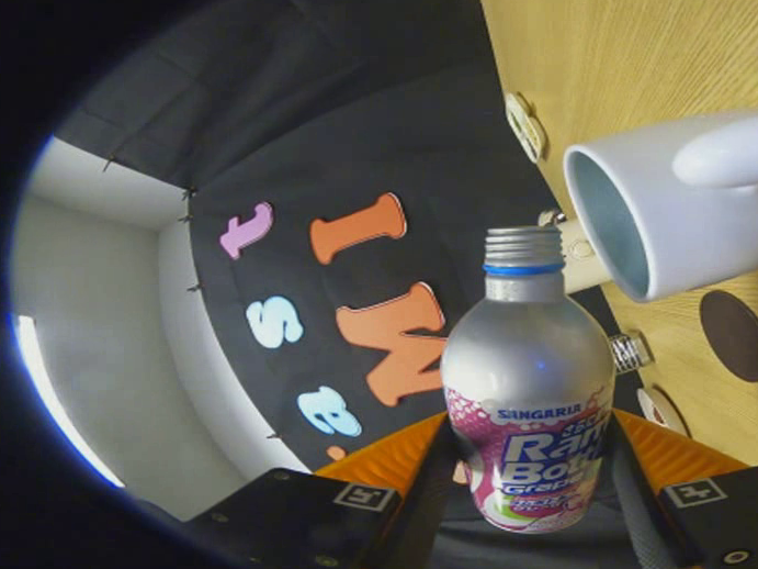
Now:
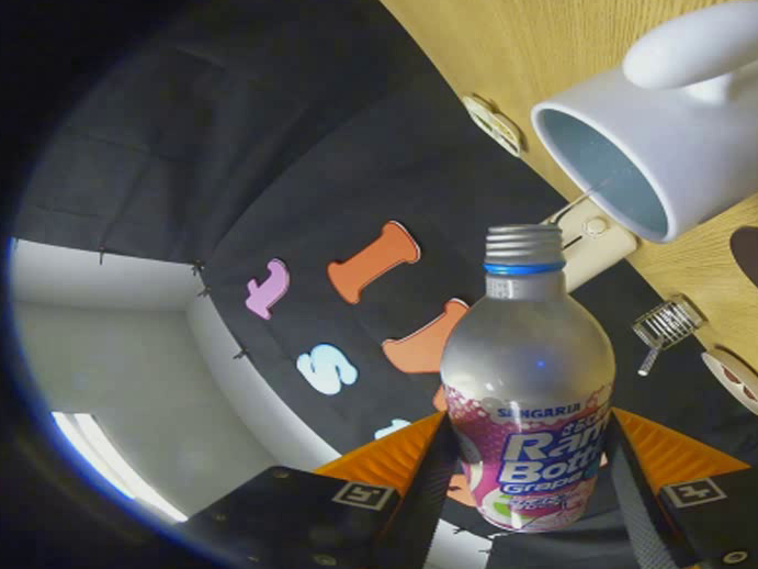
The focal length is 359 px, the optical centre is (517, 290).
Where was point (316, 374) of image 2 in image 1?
[262, 324]
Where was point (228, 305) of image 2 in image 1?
[203, 237]
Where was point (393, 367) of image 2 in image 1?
[340, 335]
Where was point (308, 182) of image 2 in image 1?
[325, 135]
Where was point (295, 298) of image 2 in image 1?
[269, 245]
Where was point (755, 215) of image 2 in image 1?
[731, 284]
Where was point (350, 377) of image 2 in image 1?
[294, 335]
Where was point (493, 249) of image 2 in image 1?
[492, 251]
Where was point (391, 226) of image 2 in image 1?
[387, 198]
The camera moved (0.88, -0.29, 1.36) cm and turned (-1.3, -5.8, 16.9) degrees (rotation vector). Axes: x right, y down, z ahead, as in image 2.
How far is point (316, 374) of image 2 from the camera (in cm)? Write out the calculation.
In image 1: (262, 324)
Lens distortion: too large to triangulate
Depth by eye ≈ 93.4 cm
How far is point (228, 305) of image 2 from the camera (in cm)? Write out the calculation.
In image 1: (203, 237)
Lens distortion: too large to triangulate
Depth by eye ≈ 92.9 cm
